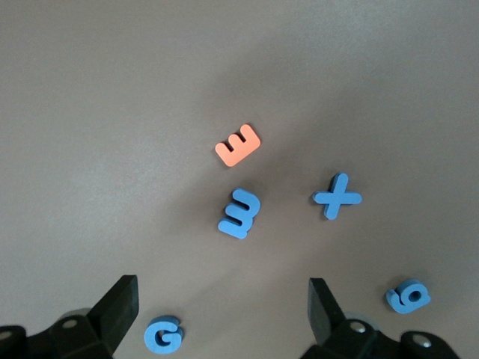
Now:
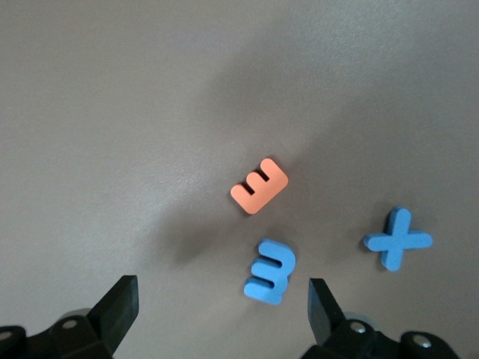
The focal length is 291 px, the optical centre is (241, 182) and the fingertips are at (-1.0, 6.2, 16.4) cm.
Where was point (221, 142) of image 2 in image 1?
[211, 108]
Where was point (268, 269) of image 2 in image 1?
[238, 211]
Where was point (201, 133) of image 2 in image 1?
[196, 99]
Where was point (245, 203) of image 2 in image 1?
[226, 158]
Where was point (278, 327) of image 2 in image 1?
[242, 257]
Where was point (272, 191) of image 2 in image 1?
[247, 150]
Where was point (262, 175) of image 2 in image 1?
[240, 137]
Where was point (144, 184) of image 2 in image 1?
[145, 135]
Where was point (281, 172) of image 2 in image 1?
[256, 136]
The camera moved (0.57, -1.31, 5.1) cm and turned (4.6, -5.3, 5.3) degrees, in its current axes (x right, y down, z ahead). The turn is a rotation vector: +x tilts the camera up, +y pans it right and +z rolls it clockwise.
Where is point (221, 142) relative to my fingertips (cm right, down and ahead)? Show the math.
Match in image 1: (211, 108)
Lens distortion: small
Corrected for the turn = (211, 108) rotated by (-4.6, 5.3, -5.3) degrees = (233, 135)
Shift in x = 233 − 221 = 12 px
Pixels from centre = 233 − 241 = -8 px
Depth = (focal length × move right − pixels from centre × move ahead) ÷ shift = (291 × 0.57 − (-8) × 5.1) ÷ 12 = (165.87 − (-40.8)) ÷ 12 = 206.67 ÷ 12 = 17.2 cm
Right of the camera = (x − centre x) × depth ÷ focal length = (221 − 241) × 17.2 ÷ 291 = -1.2 cm
Down from the camera = (y − centre y) × depth ÷ focal length = (142 − 182) × 17.2 ÷ 291 = -2.4 cm
Offset = (right, down, depth) − fingertips = (-1.2, -2.4, 17.2) − (-1.0, 6.2, 16.4) = (-0.2, -8.6, 0.8) cm
Between the fingers? no
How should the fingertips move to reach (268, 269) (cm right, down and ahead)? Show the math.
Match in image 1: (238, 211)
Lens distortion: small
Corrected for the turn = (238, 211) rotated by (-4.6, 5.3, -5.3) degrees = (269, 234)
Shift in y = 234 − 269 = -35 px
Pixels from centre = 234 − 182 = 52 px
Depth = (focal length × move down − pixels from centre × move ahead) ÷ shift = (291 × (-1.31) − 52 × 5.1) ÷ (-35) = (-381.21 − 265.2) ÷ (-35) = -646.41 ÷ (-35) = 18.5 cm
Right of the camera = (x − centre x) × depth ÷ focal length = (268 − 241) × 18.5 ÷ 291 = 1.7 cm
Down from the camera = (y − centre y) × depth ÷ focal length = (269 − 182) × 18.5 ÷ 291 = 5.5 cm
Offset = (right, down, depth) − fingertips = (1.7, 5.5, 18.5) − (-1.0, 6.2, 16.4) = (2.7, -0.7, 2.1) cm
Between the fingers? no
